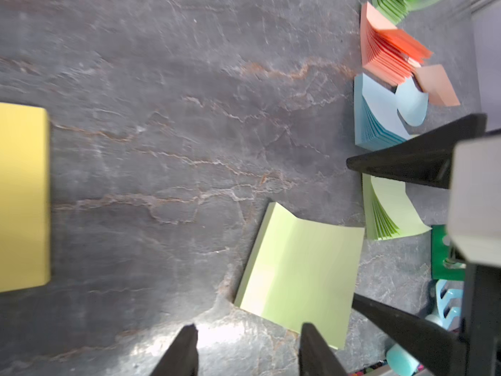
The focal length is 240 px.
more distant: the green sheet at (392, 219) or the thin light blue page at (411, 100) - The thin light blue page.
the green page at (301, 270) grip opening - 7.1 centimetres.
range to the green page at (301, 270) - 17.6 centimetres.
